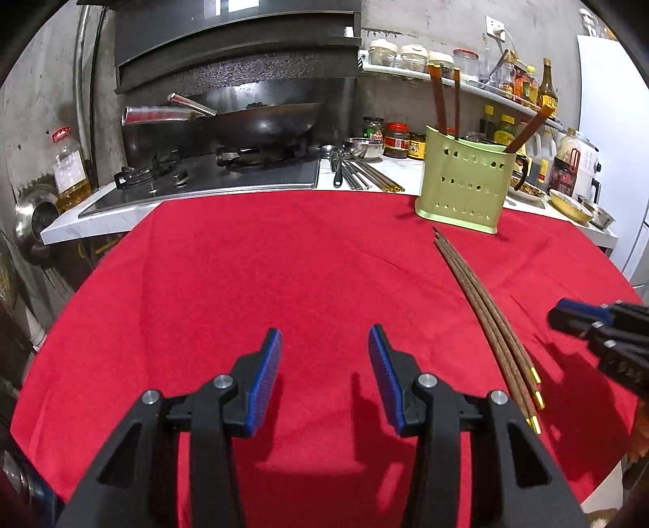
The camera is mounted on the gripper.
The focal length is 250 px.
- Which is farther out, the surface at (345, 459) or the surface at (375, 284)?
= surface at (375, 284)
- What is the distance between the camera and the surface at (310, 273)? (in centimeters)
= 24.2
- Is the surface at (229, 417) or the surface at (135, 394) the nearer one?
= surface at (229, 417)
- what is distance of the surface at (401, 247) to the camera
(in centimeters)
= 28.2
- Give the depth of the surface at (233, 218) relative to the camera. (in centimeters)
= 33.9
